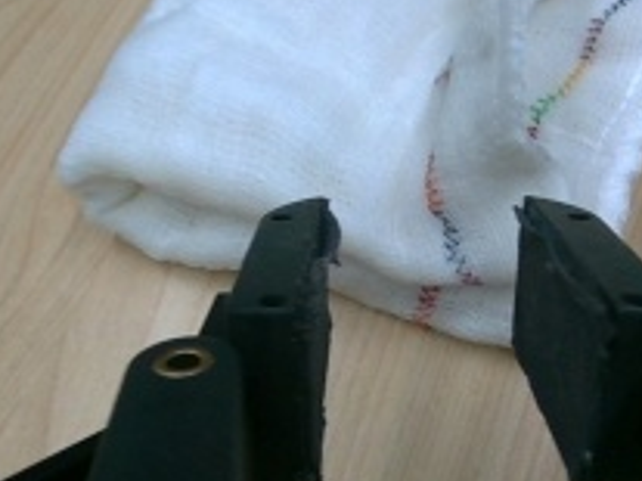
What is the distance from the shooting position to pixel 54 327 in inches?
6.99

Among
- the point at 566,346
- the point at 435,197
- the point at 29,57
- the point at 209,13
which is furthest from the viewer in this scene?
the point at 29,57

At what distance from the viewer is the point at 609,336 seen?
73 millimetres

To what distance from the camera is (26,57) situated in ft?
0.767

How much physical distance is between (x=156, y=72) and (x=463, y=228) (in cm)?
8.1

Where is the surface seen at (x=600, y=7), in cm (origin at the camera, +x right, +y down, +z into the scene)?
(7.1, -5.9, 16.8)

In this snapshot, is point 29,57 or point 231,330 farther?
point 29,57

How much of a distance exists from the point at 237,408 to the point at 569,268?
46 mm

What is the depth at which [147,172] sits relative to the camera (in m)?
0.163

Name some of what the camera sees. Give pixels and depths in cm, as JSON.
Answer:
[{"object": "cloth", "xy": [404, 100], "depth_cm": 15.9}]

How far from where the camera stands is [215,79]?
6.31 inches

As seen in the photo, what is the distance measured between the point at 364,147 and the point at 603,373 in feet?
0.297

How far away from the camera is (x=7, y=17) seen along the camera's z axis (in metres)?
0.247

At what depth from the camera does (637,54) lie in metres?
0.161

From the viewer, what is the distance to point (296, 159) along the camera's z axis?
0.154 meters

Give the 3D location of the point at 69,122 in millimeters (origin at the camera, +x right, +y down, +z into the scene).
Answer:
(-76, -36, 214)

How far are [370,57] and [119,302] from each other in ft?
0.291

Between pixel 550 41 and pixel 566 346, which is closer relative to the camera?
pixel 566 346
